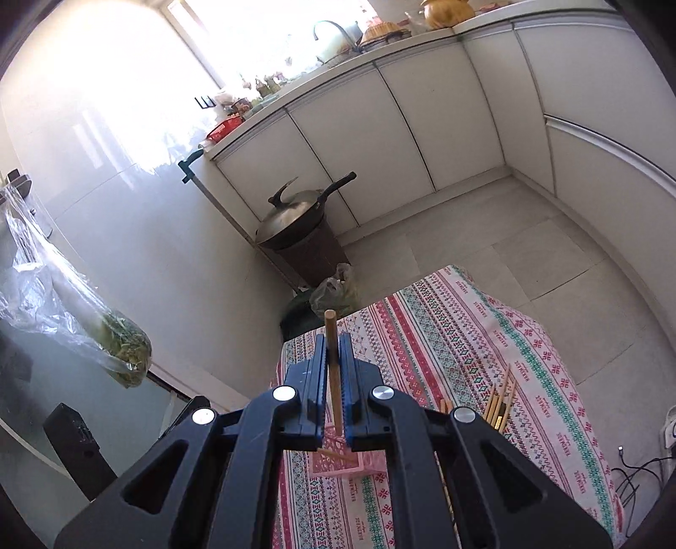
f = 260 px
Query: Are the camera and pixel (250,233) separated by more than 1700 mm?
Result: No.
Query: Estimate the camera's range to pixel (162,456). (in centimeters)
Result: 4.4 cm.
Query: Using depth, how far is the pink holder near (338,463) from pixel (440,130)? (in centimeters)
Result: 115.1 cm.
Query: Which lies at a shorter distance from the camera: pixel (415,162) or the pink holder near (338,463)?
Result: The pink holder near (338,463).
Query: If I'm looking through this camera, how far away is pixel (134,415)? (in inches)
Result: 12.3 in.
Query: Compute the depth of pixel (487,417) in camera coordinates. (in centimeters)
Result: 28.5 cm.
